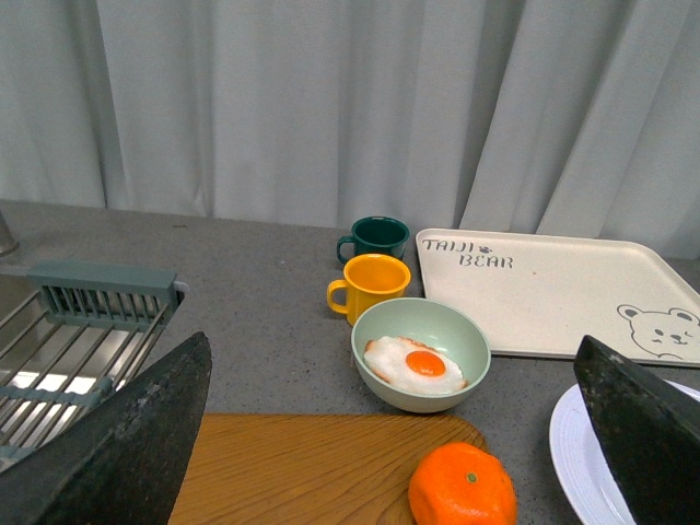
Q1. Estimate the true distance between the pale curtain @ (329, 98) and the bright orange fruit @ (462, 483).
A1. about 19.8 inches

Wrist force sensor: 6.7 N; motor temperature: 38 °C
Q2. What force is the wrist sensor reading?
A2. 6.7 N

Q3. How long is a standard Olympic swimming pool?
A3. 50 metres

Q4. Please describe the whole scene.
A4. A grey tabletop stands in front of a pale curtain, with a dark green mug and a yellow mug near a light green bowl that holds a fried egg. A cream tray with a bear drawing lies to the right, above a white plate, while a grey-green rack sits on the left. In front there is a brown wooden board with an orange fruit at its edge, and the dark jaws of a gripper come in from both sides.

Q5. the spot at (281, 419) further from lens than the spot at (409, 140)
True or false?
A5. false

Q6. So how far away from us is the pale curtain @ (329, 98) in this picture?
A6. about 23.8 inches

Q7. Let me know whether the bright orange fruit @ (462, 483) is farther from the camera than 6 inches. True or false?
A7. true

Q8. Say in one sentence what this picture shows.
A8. A robot gripper's dark jaws reach over a grey surface holding mugs, a bowl with a fried egg in it, an orange fruit, a wooden board, a tray, a plate and a rack.

